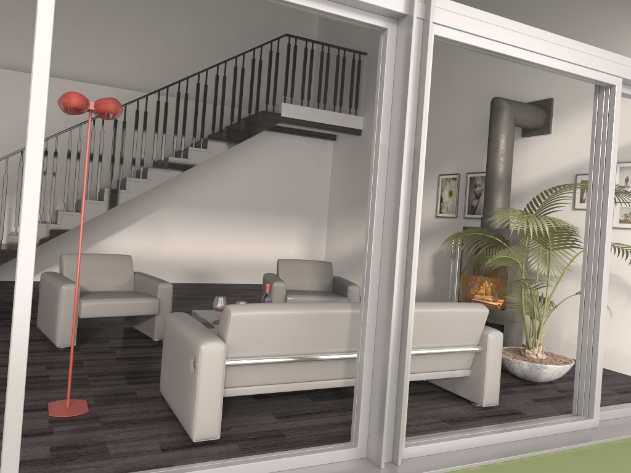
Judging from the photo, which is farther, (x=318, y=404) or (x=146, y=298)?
(x=146, y=298)

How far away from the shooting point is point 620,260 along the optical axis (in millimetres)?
5047

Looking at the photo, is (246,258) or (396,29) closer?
(396,29)

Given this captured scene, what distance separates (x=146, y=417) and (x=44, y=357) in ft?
4.96

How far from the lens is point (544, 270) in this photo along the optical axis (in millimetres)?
5449

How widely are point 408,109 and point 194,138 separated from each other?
5844mm

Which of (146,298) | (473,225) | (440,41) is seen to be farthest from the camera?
(473,225)

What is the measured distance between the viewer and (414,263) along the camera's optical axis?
105 inches

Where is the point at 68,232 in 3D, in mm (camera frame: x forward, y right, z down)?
(8170, -3692, 256)

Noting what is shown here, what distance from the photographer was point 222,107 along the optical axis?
26.8ft

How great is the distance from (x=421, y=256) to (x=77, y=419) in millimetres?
5435

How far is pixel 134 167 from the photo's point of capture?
762 centimetres

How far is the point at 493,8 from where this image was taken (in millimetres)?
6716

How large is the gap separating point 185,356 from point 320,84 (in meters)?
6.72

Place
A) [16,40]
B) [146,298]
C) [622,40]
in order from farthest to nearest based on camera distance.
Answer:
1. [16,40]
2. [622,40]
3. [146,298]

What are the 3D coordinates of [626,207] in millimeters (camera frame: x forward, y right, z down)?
(5017, 2856, -69)

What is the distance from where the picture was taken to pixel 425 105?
2.68 metres

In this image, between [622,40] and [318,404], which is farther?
[622,40]

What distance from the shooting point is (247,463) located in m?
2.44

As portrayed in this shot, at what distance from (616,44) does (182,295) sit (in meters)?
6.01

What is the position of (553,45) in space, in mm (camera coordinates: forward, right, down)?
(3135, 1364, -974)

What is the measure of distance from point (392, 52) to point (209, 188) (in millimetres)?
6754

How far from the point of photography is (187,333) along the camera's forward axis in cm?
296
